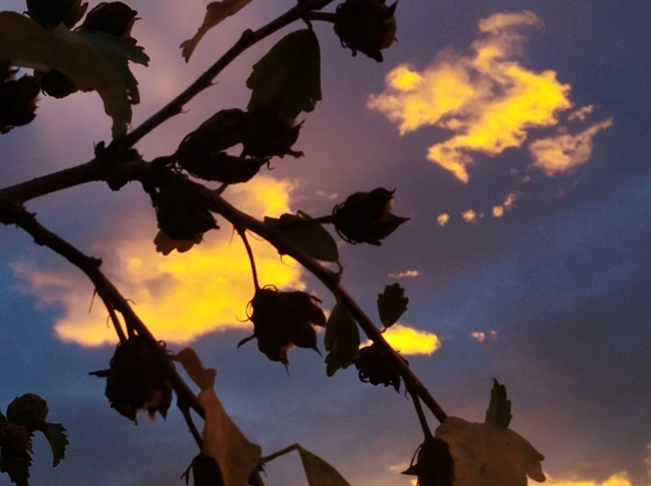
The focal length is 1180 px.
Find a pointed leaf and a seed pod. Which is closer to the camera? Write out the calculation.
Pointed leaf: at (288, 76), depth ~ 38.2 cm
Seed pod: at (137, 380), depth ~ 33.1 cm
Compare the depths: 33.1 < 38.2
Closer to the camera: seed pod
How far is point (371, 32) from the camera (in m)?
0.366
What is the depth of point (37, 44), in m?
0.334
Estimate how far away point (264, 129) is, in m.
0.342
